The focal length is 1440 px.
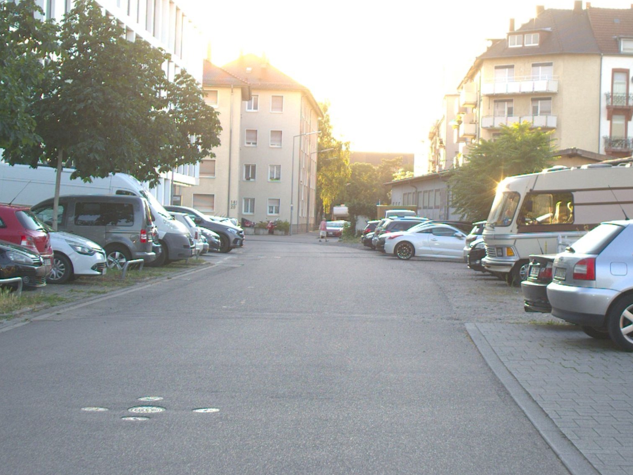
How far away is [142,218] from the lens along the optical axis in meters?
33.2

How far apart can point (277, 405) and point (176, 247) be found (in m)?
27.1

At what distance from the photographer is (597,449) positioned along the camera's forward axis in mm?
9194

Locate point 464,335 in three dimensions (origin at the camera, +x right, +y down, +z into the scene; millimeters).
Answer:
(1756, 1159, 17166)

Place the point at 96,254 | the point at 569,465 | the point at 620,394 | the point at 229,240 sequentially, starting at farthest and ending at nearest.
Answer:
the point at 229,240
the point at 96,254
the point at 620,394
the point at 569,465

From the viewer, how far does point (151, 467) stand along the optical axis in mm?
8367

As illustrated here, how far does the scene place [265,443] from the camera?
933 centimetres

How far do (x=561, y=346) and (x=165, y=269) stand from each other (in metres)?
19.2

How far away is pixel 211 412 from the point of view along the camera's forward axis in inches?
417

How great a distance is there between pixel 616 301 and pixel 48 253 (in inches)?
440

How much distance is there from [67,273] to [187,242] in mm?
10139

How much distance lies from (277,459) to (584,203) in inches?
933

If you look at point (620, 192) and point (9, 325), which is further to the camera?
point (620, 192)

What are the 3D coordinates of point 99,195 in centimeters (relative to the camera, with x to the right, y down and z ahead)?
(-501, -97, 3320)

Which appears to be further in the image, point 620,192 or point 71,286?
point 620,192

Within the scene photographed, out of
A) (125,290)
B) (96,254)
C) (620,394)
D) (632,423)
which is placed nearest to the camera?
(632,423)

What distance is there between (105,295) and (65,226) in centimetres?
474

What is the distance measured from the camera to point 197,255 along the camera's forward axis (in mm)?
40500

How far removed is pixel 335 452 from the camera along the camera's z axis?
29.7ft

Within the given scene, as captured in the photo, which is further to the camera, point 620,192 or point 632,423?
point 620,192

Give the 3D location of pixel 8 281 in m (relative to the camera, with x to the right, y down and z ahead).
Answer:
(-4.34, 0.61, 20.25)

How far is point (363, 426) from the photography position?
10.2 meters

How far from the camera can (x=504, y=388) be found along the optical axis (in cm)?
1233
